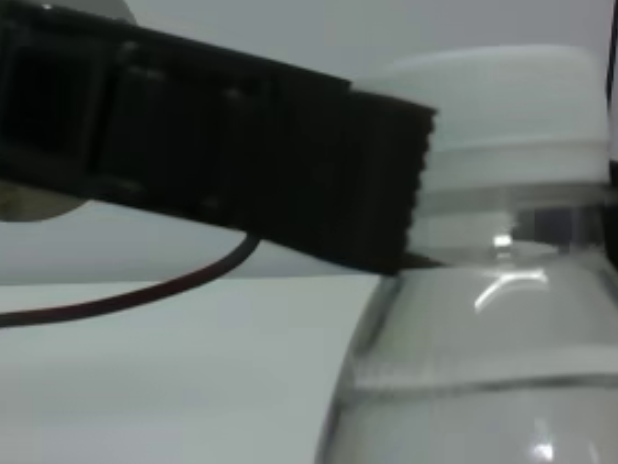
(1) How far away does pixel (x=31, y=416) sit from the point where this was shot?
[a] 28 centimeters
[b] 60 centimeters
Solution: b
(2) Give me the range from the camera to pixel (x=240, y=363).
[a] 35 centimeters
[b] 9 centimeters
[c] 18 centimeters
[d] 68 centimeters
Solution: d
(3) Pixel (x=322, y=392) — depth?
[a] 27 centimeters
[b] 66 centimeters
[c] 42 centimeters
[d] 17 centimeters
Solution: b
